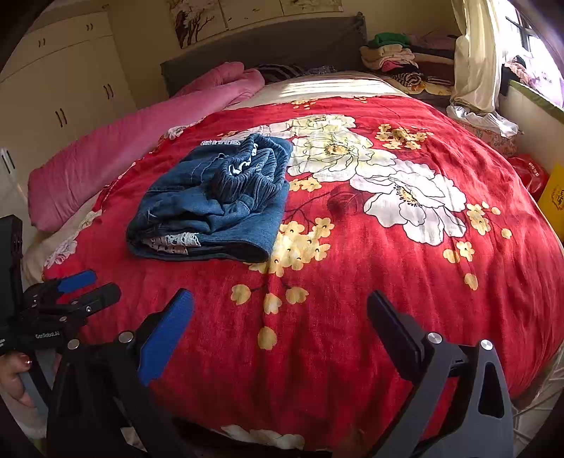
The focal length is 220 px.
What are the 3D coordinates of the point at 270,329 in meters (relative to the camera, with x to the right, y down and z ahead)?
(-0.007, 0.072, 0.147)

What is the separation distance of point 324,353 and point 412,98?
0.719 m

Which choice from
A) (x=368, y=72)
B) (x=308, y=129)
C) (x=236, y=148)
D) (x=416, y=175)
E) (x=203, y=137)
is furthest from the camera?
(x=368, y=72)

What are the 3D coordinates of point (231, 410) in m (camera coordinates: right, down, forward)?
(-0.036, 0.132, 0.116)

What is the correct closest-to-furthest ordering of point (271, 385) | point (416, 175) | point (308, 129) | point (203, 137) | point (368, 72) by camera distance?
point (271, 385), point (416, 175), point (308, 129), point (203, 137), point (368, 72)

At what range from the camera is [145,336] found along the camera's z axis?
0.066 m

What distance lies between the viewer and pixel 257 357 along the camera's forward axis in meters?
0.137

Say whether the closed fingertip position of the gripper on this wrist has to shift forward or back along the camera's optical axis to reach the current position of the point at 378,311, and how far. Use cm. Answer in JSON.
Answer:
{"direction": "back", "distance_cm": 3.5}

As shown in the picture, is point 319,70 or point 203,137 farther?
point 319,70

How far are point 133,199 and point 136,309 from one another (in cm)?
28.1

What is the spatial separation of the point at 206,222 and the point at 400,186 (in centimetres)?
21.7

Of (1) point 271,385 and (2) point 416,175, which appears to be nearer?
(1) point 271,385

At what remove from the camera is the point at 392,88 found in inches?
28.15

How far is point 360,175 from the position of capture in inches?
9.65

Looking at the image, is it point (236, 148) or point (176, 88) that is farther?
point (176, 88)

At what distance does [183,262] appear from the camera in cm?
21.0

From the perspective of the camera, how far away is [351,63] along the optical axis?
143.8 cm

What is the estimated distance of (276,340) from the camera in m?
0.142

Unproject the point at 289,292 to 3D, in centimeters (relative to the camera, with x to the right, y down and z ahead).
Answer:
(0.7, 4.8, 16.5)

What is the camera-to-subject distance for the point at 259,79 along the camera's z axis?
1.252m

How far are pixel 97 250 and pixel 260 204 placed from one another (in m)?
0.296

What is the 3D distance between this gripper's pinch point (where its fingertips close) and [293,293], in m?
0.037

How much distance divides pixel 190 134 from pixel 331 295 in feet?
2.110

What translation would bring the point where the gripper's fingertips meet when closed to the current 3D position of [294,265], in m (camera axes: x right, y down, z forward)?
(0.011, -0.008, 0.053)

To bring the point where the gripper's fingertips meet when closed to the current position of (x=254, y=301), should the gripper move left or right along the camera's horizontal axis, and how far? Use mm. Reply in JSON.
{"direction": "left", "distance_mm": 22}

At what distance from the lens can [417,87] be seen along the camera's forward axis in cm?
103.9

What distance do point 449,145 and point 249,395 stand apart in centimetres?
42.4
